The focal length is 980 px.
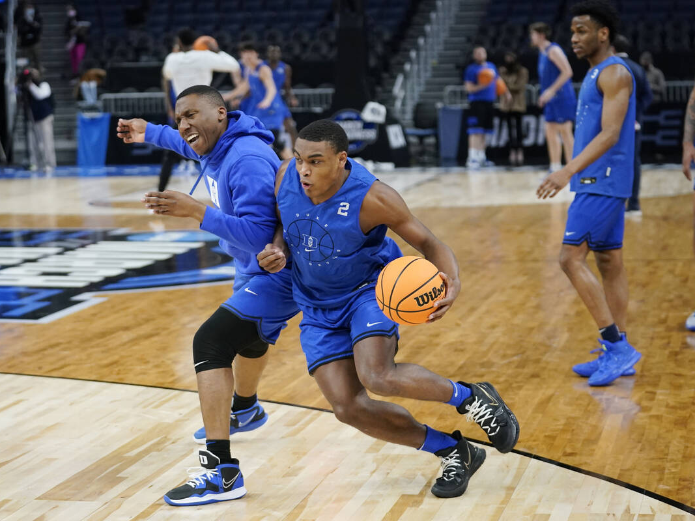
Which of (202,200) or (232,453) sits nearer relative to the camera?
(232,453)

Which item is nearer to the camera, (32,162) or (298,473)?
(298,473)

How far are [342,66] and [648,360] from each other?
10.5 metres

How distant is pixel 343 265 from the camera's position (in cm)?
357

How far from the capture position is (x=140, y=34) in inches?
833

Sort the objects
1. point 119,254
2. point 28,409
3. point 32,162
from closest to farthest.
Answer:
1. point 28,409
2. point 119,254
3. point 32,162

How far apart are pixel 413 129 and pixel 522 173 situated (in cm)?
400

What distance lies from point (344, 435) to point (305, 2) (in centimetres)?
1929

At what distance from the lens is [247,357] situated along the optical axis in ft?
13.4

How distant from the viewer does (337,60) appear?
15.0 meters

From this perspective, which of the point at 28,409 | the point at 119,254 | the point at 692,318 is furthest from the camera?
the point at 119,254

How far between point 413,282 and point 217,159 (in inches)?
39.2

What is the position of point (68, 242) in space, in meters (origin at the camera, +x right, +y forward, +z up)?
(-2.70, 9.53, 0.17)

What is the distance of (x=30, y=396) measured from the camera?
15.9 ft

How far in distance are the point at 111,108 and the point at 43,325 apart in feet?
42.4

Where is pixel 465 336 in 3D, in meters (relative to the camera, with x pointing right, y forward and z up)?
(0.71, 5.91, -0.46)

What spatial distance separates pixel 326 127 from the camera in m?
3.45

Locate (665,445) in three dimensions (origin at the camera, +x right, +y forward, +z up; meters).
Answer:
(1.29, 3.97, -0.75)

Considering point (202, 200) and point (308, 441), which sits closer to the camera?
point (308, 441)

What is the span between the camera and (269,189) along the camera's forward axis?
12.1 feet

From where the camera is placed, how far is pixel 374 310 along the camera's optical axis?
11.6 feet

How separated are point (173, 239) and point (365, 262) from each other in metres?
6.32

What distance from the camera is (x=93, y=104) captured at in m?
18.7
